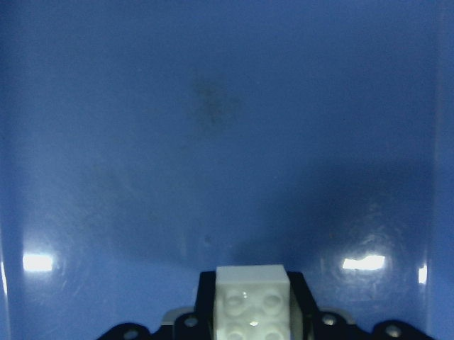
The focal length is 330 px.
how much do we shift the wrist sideways to center the fingers on the small white square plastic brick
Report lengths in centimetres.
left 0.3
What's the range from the camera to the small white square plastic brick in centimetres?
13.1
